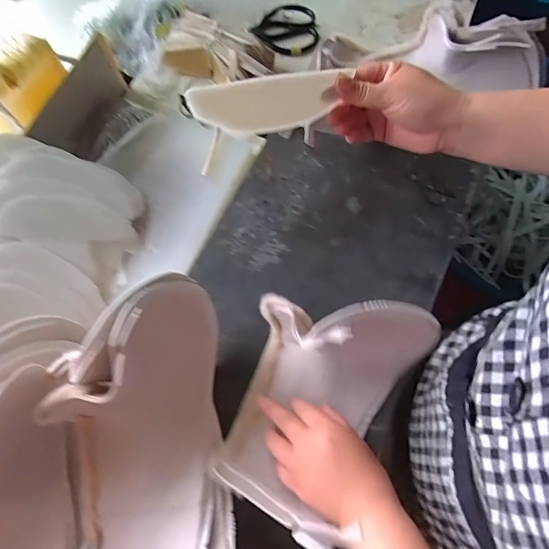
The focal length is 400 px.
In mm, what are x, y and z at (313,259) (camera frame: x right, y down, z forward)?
(51, -20, 519)

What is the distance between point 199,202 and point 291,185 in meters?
0.132

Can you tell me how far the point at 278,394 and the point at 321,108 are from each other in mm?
308

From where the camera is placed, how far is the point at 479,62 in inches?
18.93

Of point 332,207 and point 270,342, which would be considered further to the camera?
point 332,207

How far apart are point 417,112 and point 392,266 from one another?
213mm

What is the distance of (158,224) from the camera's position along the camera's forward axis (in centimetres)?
55.1

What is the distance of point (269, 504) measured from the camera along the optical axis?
14.49 inches

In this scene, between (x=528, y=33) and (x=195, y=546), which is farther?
(x=528, y=33)

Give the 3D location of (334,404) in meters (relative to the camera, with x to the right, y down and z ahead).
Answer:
(0.067, 0.146, 0.455)

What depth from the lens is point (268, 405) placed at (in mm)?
440

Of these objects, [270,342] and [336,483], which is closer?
[336,483]

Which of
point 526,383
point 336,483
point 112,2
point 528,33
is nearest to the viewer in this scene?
point 526,383

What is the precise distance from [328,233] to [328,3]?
1.468 feet

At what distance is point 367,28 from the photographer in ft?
2.236

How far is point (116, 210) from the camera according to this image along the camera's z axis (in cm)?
51.6

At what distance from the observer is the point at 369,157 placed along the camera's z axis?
0.543 meters

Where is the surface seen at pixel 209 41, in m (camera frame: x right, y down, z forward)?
(-0.095, -0.341, 0.575)

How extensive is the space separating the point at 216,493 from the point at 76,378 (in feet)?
0.595

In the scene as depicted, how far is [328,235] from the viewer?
52.4 cm

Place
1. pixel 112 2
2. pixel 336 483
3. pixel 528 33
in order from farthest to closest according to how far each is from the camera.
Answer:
pixel 112 2
pixel 528 33
pixel 336 483

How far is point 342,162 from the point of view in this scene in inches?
21.53

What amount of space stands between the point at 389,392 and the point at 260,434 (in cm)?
15.2
